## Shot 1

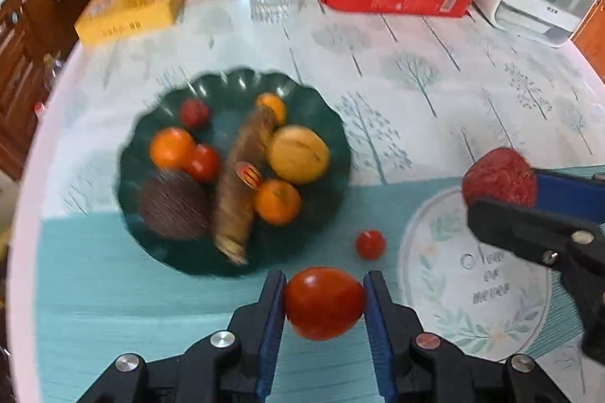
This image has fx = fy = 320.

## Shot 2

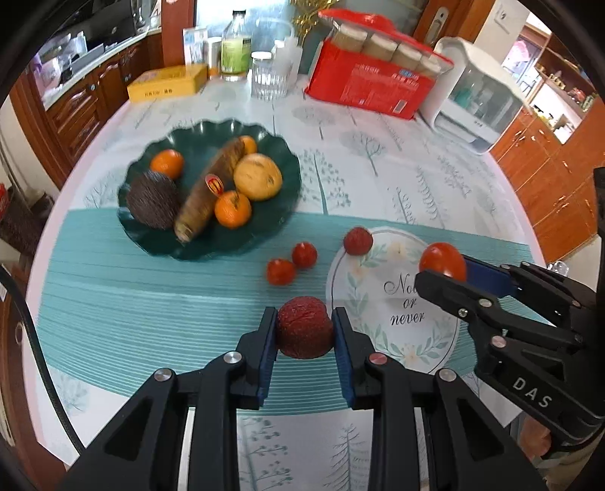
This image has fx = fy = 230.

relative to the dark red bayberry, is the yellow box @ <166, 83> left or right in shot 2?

Left

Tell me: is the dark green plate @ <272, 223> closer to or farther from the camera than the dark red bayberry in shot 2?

Farther

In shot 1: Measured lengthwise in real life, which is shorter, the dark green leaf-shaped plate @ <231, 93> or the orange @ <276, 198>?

The orange

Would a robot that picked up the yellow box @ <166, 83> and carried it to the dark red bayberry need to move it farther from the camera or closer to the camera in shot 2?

Closer

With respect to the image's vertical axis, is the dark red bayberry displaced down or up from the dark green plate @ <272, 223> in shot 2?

Down

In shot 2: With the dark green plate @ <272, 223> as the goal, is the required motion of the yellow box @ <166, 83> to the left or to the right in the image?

Right

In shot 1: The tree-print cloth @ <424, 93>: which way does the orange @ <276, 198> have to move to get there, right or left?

Right

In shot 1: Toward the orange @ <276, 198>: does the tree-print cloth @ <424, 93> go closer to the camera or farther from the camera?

Closer

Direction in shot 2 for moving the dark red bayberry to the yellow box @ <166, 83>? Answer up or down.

Up

